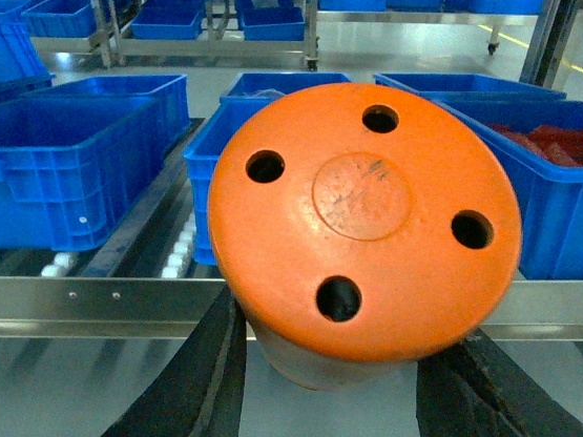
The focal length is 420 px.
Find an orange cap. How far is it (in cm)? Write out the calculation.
Location: (363, 217)
Endpoints: (209, 222), (520, 222)
Apparent size = 520 - 209 = 311 px
True size ≈ 5.0 cm
Distance = focal length × true size / apparent size = 420 × 5.0 / 311 = 6.8 cm
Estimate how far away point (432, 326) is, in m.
0.060
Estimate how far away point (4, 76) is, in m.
1.134
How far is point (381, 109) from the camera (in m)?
0.074
